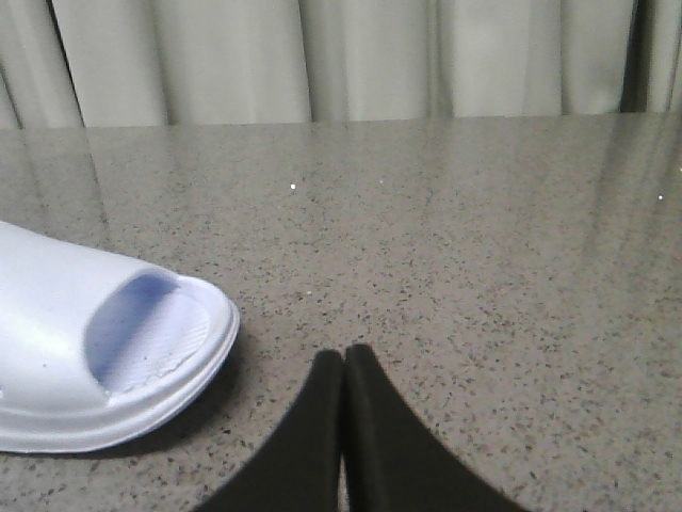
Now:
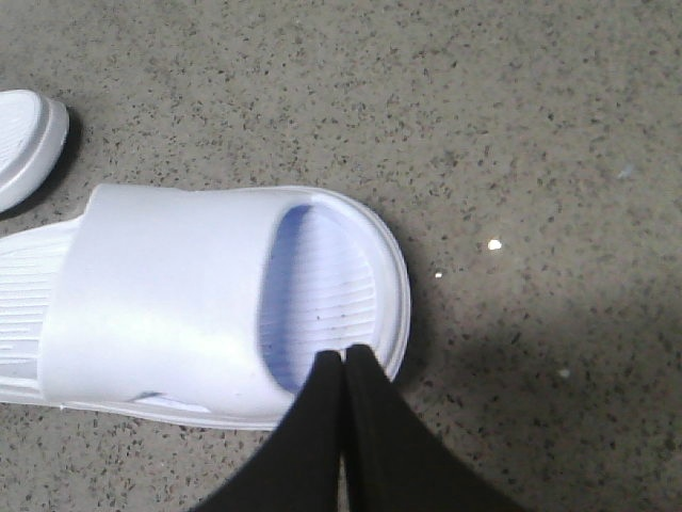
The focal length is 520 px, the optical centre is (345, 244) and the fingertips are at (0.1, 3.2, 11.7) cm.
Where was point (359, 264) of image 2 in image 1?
[201, 320]
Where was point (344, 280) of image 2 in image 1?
[183, 331]
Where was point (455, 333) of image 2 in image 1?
[264, 398]
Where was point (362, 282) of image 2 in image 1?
[197, 331]
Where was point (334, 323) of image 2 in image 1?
[158, 360]
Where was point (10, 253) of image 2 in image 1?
out of view
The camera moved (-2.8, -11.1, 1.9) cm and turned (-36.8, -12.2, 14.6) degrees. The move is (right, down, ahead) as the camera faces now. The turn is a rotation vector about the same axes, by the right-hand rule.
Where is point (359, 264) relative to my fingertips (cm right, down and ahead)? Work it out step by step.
In image 1: (201, 320)
Lens distortion: small
With the camera's turn undone = (201, 320) rotated by (36.8, 12.2, -14.6) degrees = (288, -8)
Disparity in y = -8 - 264 = -272 px
Pixels from centre = -8 - 244 = -252 px
Depth = (focal length · move down - pixels from centre · move ahead) / disparity = (520 · (-11.1) - (-252) · 1.9) / (-272) = (-5772 - (-478.8)) / (-272) = -5293.2 / (-272) = 19.5 cm
Right of the camera = (x - centre x) · depth / focal length = (359 - 345) · 19.5 / 520 = 0.5 cm
Down from the camera = (y - centre y) · depth / focal length = (264 - 244) · 19.5 / 520 = 0.8 cm
From the fingertips = (right, down, depth) - fingertips = (0.5, 0.8, 19.5) - (0.1, 3.2, 11.7) = (0.4, -2.4, 7.8) cm
Between the fingers? no
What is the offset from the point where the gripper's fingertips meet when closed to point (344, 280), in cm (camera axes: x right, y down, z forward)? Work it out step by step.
In image 1: (183, 331)
Lens distortion: small
With the camera's turn undone = (183, 331) rotated by (36.8, 12.2, -14.6) degrees = (275, 10)
Disparity in y = 10 - 280 = -270 px
Pixels from centre = 10 - 244 = -234 px
Depth = (focal length · move down - pixels from centre · move ahead) / disparity = (520 · (-11.1) - (-234) · 1.9) / (-270) = (-5772 - (-444.6)) / (-270) = -5327.4 / (-270) = 19.7 cm
Right of the camera = (x - centre x) · depth / focal length = (344 - 345) · 19.7 / 520 = 0.0 cm
Down from the camera = (y - centre y) · depth / focal length = (280 - 244) · 19.7 / 520 = 1.4 cm
From the fingertips = (right, down, depth) - fingertips = (0.0, 1.4, 19.7) - (0.1, 3.2, 11.7) = (-0.1, -1.8, 8.0) cm
Between the fingers? no
